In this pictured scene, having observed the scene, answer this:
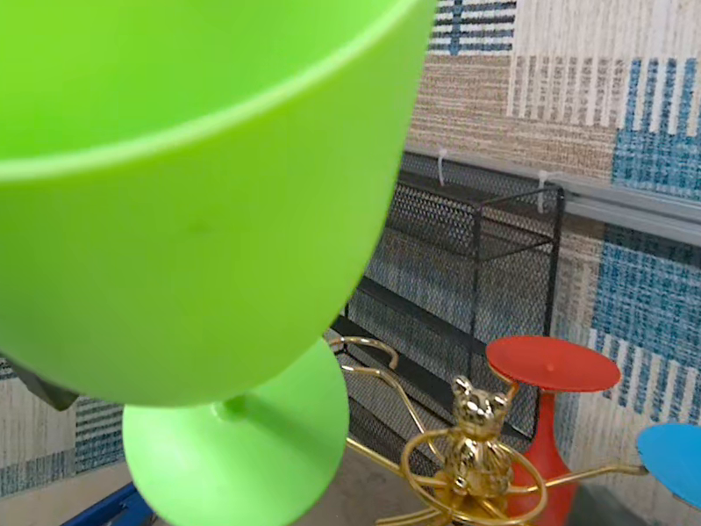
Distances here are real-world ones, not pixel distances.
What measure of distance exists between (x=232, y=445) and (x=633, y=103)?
1.713 feet

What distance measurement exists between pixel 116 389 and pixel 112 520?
0.632 meters

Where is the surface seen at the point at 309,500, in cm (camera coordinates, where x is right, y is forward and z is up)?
(-1.4, 18.3, -6.4)

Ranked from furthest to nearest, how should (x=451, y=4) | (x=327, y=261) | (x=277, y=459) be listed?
(x=451, y=4)
(x=277, y=459)
(x=327, y=261)

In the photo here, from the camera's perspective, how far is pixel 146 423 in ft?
0.617

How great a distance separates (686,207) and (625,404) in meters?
0.212

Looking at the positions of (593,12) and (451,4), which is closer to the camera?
(593,12)

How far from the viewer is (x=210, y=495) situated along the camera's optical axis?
7.04 inches

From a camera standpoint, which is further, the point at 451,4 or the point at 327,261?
the point at 451,4

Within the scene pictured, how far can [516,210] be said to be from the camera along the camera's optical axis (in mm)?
637

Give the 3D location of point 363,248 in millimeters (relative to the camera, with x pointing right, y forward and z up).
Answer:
(1, 83, 2)

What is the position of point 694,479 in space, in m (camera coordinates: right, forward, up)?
(0.153, 0.303, -0.089)

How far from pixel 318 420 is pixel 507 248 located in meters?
0.411

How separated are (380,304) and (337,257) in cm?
77.9

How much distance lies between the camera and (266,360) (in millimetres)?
86

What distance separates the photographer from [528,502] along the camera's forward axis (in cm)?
32.4

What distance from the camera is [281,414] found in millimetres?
192

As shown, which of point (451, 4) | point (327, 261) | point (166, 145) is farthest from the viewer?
point (451, 4)

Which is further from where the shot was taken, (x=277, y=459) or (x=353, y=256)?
(x=277, y=459)

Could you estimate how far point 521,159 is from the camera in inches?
26.39

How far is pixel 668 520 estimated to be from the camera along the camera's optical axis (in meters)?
0.620

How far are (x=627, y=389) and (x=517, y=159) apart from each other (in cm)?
24.0

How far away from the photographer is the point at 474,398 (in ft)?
0.969
